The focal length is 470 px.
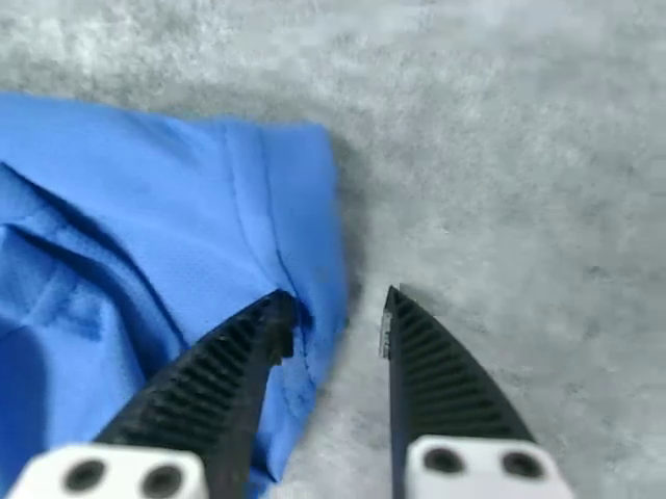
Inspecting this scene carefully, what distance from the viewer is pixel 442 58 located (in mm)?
104

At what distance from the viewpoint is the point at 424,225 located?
119 mm

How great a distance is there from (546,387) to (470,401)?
0.062m

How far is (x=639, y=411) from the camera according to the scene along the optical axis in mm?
143

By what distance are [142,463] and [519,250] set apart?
0.320 ft

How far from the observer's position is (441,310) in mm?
129

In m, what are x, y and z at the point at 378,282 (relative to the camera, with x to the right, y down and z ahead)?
(0.014, 0.011, 0.125)

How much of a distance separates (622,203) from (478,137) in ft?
0.136

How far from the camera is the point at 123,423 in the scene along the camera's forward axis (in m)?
0.083

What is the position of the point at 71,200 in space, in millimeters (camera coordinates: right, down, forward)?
(-61, -10, 113)

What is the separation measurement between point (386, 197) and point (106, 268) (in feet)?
0.241

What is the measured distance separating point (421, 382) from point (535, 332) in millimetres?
53

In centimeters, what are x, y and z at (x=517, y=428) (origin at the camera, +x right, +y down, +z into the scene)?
(3.4, 3.3, 8.4)

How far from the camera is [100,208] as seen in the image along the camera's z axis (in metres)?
0.114

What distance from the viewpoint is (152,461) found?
74 millimetres

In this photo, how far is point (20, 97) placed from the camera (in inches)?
4.16

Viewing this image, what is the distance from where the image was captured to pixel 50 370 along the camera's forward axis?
0.431 ft

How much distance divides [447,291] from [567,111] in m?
0.052
